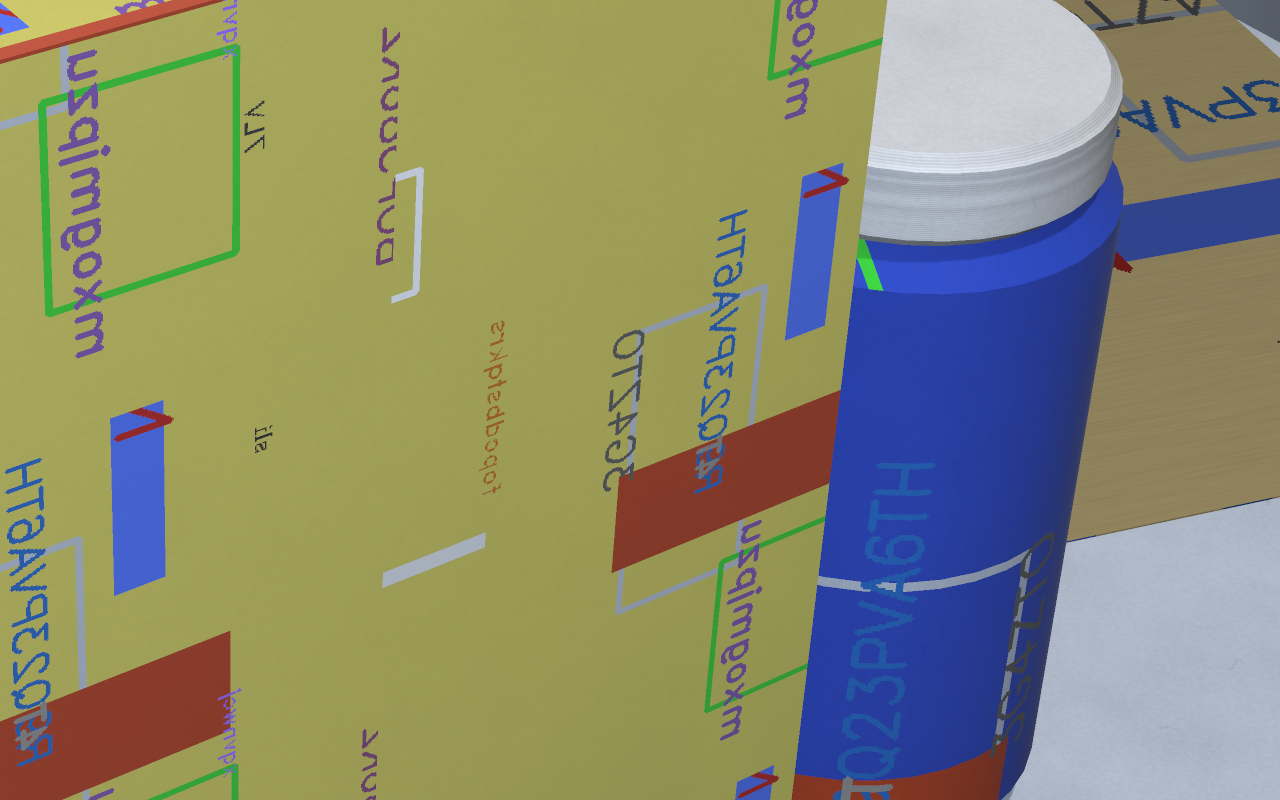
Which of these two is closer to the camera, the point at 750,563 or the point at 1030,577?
the point at 750,563

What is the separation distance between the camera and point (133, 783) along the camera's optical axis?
400 millimetres

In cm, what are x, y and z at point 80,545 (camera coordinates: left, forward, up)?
(6.0, 37.6, -1.6)

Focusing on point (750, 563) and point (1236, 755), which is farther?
point (1236, 755)

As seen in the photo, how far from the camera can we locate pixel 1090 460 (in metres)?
0.649

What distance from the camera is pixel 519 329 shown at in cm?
40.3

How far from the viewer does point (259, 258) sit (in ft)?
1.220

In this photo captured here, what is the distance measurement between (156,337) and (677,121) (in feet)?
0.228

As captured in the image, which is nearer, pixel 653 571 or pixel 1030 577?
pixel 653 571

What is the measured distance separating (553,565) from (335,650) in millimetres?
32

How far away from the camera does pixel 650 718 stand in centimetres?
45.5

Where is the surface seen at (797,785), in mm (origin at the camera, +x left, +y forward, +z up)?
(-24, 541, -60)

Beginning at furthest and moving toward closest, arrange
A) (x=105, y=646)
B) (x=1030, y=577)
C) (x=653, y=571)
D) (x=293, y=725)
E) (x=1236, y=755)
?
(x=1236, y=755) → (x=1030, y=577) → (x=653, y=571) → (x=293, y=725) → (x=105, y=646)

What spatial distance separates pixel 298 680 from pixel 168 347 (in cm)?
5.5

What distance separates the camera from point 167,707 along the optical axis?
39.7 centimetres

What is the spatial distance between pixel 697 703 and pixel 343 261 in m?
0.105

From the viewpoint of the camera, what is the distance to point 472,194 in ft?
1.270

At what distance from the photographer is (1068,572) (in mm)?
621

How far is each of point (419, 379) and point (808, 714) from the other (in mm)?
154

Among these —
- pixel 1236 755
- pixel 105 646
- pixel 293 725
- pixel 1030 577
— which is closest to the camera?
pixel 105 646

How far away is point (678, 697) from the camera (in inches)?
17.98

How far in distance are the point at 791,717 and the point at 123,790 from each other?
110 millimetres

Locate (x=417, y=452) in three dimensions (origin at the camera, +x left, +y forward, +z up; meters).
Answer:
(0.026, 0.402, -0.006)
